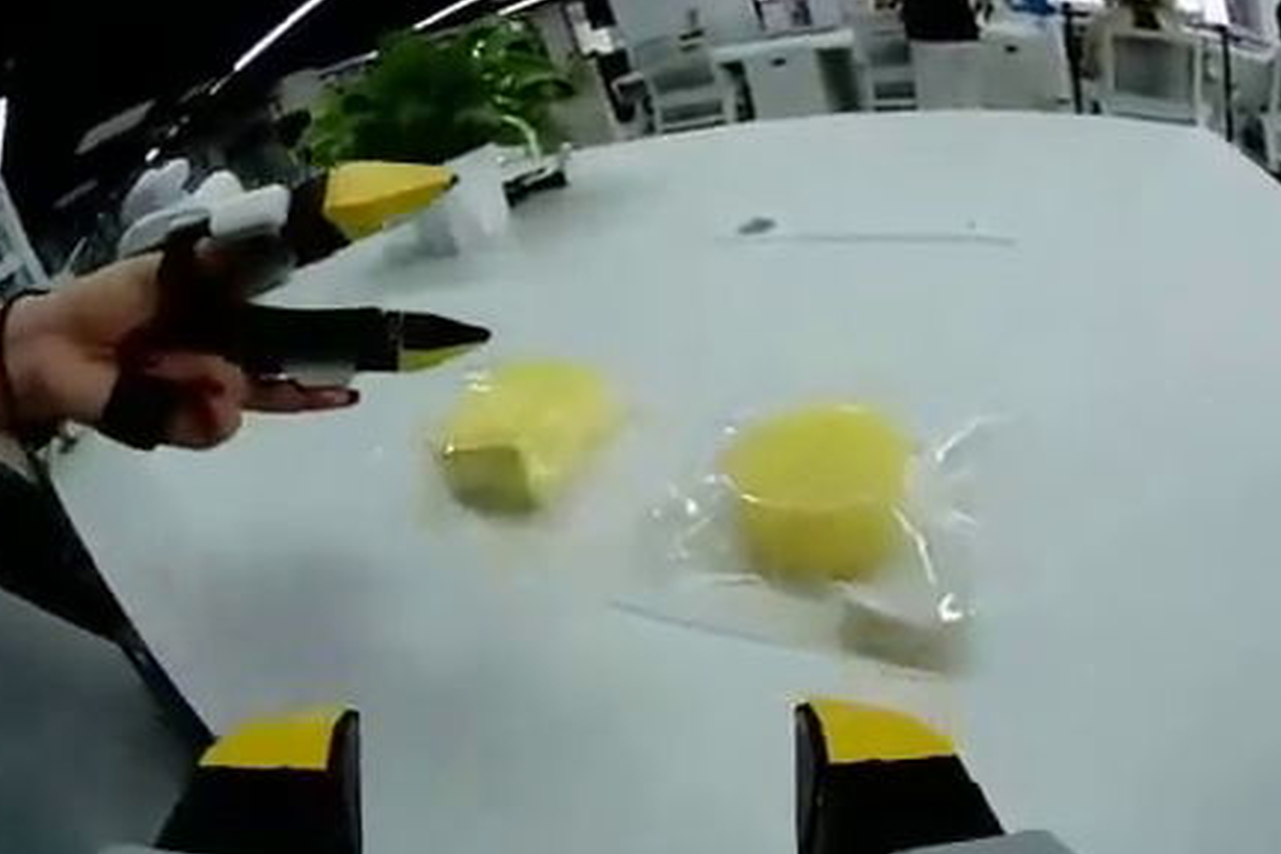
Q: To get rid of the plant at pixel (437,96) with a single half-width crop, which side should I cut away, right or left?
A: left
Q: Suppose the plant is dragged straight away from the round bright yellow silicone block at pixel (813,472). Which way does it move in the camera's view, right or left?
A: left
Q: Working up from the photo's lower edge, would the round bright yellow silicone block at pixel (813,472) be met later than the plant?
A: no
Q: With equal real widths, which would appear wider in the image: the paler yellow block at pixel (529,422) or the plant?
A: the paler yellow block
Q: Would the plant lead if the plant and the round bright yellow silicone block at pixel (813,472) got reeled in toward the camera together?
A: no
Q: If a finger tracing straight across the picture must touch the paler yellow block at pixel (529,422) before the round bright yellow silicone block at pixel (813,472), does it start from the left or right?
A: left
